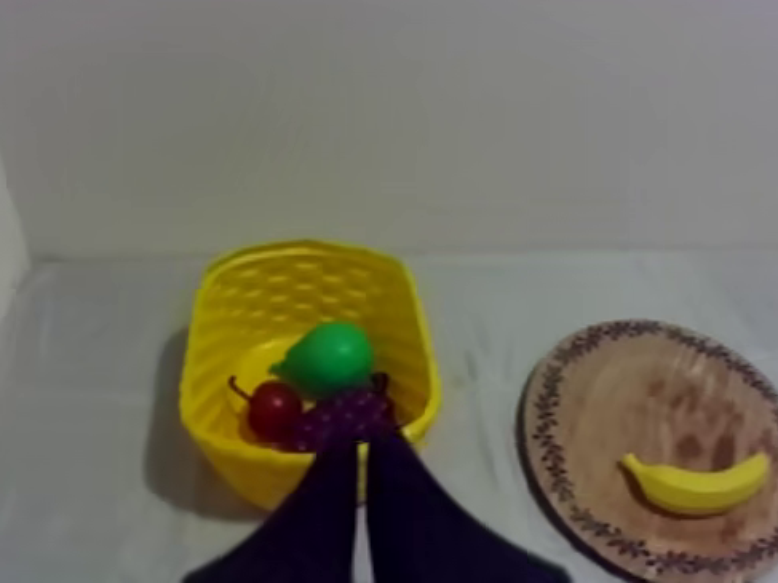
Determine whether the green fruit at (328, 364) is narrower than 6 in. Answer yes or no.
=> Yes.
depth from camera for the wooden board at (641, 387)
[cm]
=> 56.5 cm.
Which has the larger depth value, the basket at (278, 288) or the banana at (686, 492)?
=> Farther: the basket
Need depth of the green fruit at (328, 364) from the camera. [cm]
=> Depth: 53.3 cm.
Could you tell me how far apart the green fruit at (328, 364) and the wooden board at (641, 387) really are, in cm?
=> 31.4 cm or so.
